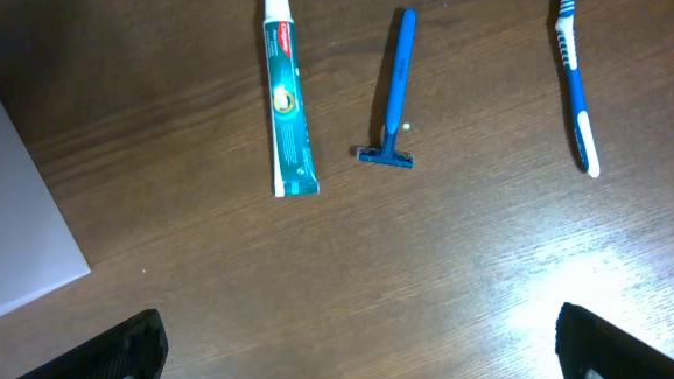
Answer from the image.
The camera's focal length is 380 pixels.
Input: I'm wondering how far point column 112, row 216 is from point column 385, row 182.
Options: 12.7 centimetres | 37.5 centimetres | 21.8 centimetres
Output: 21.8 centimetres
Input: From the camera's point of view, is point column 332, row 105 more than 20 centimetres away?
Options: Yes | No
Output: Yes
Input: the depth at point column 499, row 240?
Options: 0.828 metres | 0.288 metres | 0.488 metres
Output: 0.288 metres
